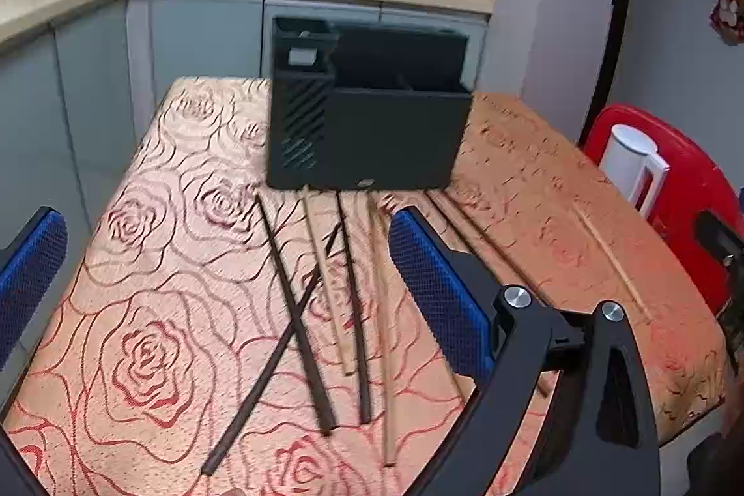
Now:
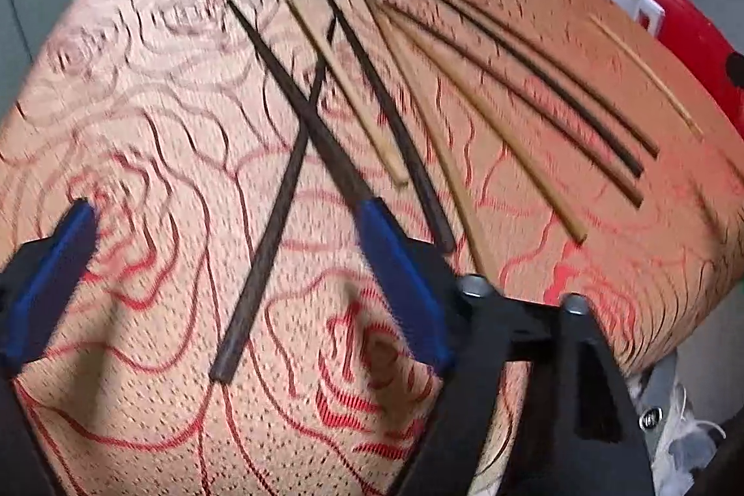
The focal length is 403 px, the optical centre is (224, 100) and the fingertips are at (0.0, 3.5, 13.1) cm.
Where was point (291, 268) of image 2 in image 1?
[262, 417]
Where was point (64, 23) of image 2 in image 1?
[123, 193]
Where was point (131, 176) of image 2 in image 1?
[168, 342]
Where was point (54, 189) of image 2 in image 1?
[112, 341]
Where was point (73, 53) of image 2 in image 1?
[129, 225]
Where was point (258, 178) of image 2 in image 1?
[252, 357]
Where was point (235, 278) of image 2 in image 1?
[226, 417]
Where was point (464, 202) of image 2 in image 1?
[389, 390]
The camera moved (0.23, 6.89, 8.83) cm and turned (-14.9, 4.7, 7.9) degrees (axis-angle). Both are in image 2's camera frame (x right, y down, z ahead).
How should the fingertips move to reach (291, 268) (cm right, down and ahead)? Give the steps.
In image 1: (262, 417)
Lens distortion: too large to triangulate
Depth ≈ 14.2 cm
Right of the camera ≈ 2.5 cm
Down from the camera ≈ 6.3 cm
Offset = (right, down, depth) - fingertips = (2.5, 6.3, 14.2) - (0.0, 3.5, 13.1) = (2.5, 2.8, 1.1) cm
Between the fingers? no
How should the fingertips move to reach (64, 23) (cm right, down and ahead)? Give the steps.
In image 1: (123, 193)
Lens distortion: too large to triangulate
Depth ≈ 31.5 cm
Right of the camera ≈ -13.4 cm
Down from the camera ≈ -6.5 cm
Offset = (right, down, depth) - fingertips = (-13.4, -6.5, 31.5) - (0.0, 3.5, 13.1) = (-13.4, -10.0, 18.4) cm
Between the fingers? no
